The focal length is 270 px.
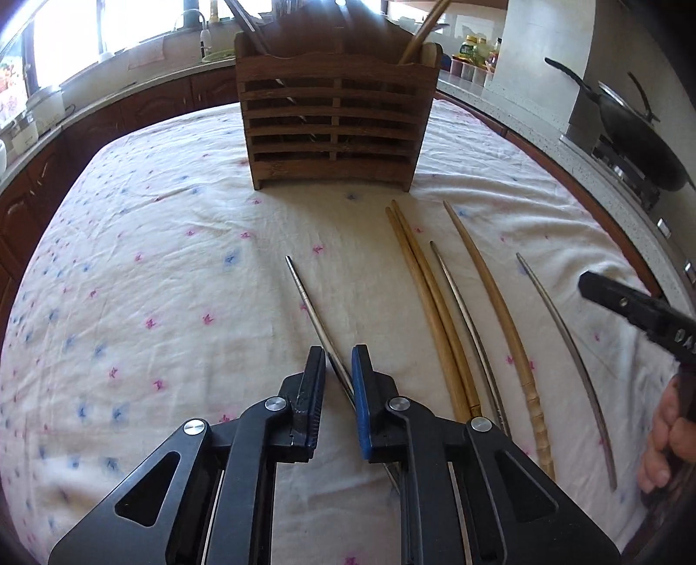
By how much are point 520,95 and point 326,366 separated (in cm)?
97.4

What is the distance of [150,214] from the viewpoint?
18.9 cm

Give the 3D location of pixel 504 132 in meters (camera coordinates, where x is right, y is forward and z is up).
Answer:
(0.358, 0.414, 0.322)

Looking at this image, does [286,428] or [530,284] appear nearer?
[286,428]

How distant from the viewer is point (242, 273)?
6.17 inches

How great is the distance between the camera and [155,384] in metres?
0.109

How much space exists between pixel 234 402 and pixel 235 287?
6.7cm

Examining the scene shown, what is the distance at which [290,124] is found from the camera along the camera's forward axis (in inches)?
6.85

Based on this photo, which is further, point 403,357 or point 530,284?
point 530,284

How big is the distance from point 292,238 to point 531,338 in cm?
17.5

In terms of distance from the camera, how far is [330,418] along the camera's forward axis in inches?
4.36

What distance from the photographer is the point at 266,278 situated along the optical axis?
0.156 metres

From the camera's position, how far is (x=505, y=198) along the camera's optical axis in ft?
0.788

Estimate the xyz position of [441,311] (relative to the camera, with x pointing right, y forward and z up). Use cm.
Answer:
(6.2, 14.7, -1.5)

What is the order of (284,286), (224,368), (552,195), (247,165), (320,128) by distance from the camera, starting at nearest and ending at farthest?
(224,368) < (284,286) < (320,128) < (247,165) < (552,195)

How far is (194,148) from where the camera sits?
26.9cm

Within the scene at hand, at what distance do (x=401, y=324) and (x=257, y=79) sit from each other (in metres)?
0.186
